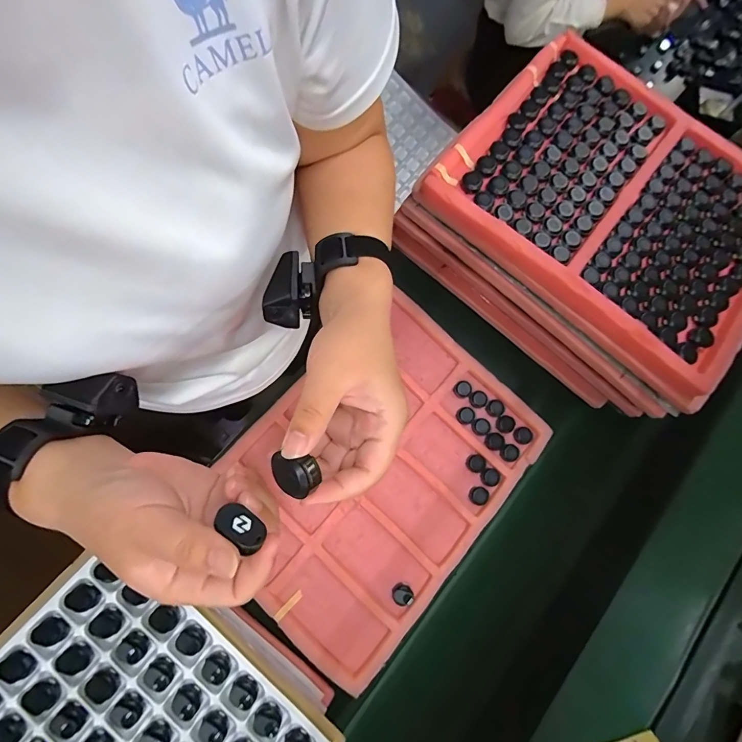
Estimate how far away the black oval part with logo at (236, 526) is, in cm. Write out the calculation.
Endpoints: (220, 508), (261, 547)
True span ≈ 3.0 cm
Span in the image = √((261 − 220)² + (547 − 508)²) = 57 px
Focal length ≈ 380 px
Distance = focal length × true span ÷ span in the image = 380 × 3.0 ÷ 57 = 20.0 cm
